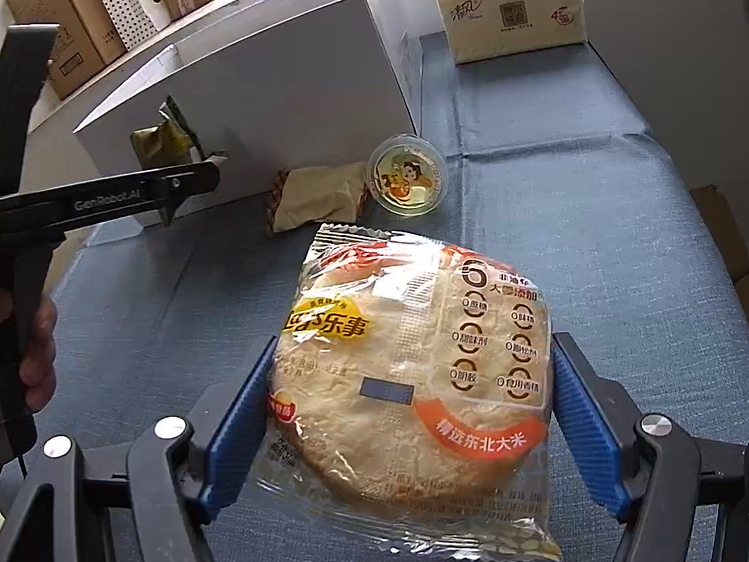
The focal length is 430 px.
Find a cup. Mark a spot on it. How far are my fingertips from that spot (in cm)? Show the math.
Where the fingertips would meet: pixel (412, 346), depth ≈ 12.9 cm
Cup: pixel (407, 173), depth ≈ 24.6 cm
Forward = object depth − fingertip depth = 24.6 − 12.9 = 11.7 cm
Right of the fingertips ≈ -0.2 cm
Down from the fingertips ≈ -6.9 cm
Distance = √(forward² + right² + down²) = √(11.7² + (-0.2)² + (-6.9)²) = 13.6 cm
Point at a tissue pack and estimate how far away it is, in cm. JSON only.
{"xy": [510, 17], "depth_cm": 34.9}
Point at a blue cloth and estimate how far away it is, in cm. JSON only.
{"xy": [555, 193], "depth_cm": 22.9}
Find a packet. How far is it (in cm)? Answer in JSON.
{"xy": [317, 197], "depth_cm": 26.5}
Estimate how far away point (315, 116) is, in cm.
28.0
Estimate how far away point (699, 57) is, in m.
0.452
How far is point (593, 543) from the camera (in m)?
0.106
